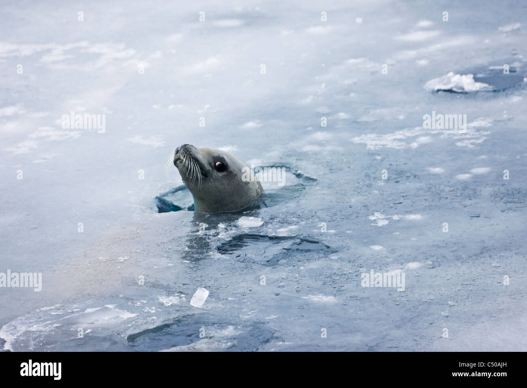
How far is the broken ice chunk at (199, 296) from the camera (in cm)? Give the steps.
Edges: (204, 288), (194, 307)
True size ~ 15.4 cm
Apparent size = sqrt((204 - 194)**2 + (307 - 288)**2) = 21 px
Focal length ~ 630 px
Depth = focal length * true size / apparent size = 630 * 15.4 / 21 = 462.0 cm
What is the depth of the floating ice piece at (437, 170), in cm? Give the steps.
Edges: (428, 170), (444, 170)
True size ~ 17.0 cm
Apparent size = 444 - 428 = 16 px
Depth = focal length * true size / apparent size = 630 * 17.0 / 16 = 669.4 cm
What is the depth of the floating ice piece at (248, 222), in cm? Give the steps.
Edges: (237, 221), (263, 223)
True size ~ 24.8 cm
Apparent size = sqrt((263 - 237)**2 + (223 - 221)**2) = 26 px
Depth = focal length * true size / apparent size = 630 * 24.8 / 26 = 600.9 cm
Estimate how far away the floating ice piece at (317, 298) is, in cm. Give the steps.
Edges: (303, 297), (336, 299)
True size ~ 23.7 cm
Apparent size = sqrt((336 - 303)**2 + (299 - 297)**2) = 33 px
Depth = focal length * true size / apparent size = 630 * 23.7 / 33 = 452.5 cm
